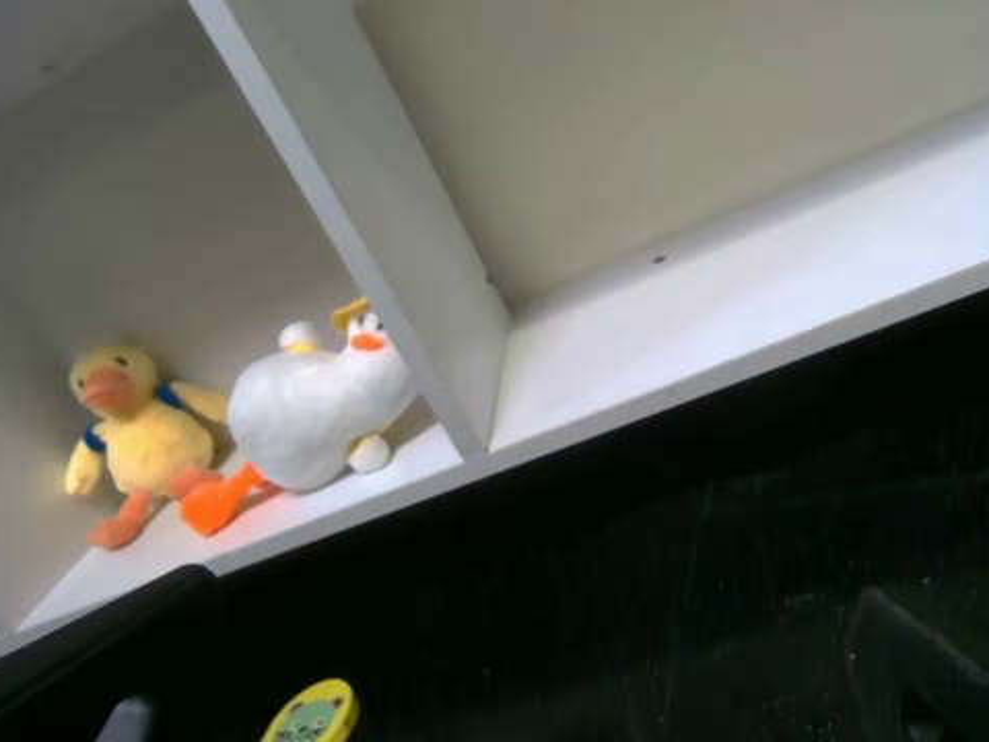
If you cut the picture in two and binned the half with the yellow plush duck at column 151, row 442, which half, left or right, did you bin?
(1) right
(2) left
(2) left
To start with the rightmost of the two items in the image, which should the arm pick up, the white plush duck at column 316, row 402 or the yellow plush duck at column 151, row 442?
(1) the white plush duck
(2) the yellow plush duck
(1) the white plush duck
